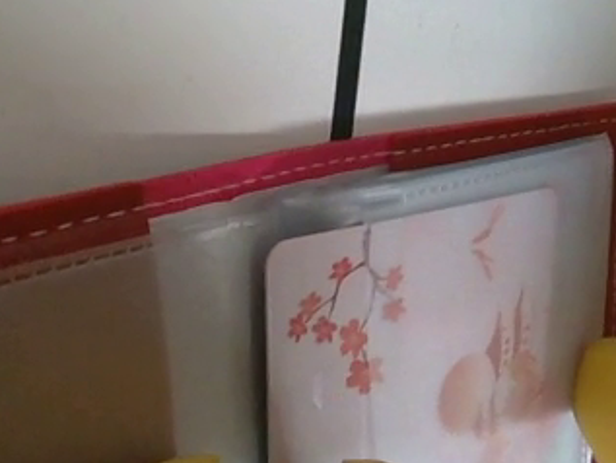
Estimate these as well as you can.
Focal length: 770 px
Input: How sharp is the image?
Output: The image is somewhat soft and grainy, with fine details slightly blurred.
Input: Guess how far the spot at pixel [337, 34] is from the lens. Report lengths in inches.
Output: about 4.1 inches
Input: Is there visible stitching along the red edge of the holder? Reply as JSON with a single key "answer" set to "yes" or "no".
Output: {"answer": "yes"}
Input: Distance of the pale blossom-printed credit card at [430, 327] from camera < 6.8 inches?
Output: yes
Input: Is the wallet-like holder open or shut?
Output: The holder is open, showing its clear plastic sleeves.
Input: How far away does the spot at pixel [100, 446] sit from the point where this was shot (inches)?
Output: about 3.6 inches
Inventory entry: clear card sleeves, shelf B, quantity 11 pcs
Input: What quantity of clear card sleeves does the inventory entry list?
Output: 11 pcs
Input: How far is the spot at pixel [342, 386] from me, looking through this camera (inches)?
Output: about 4.3 inches
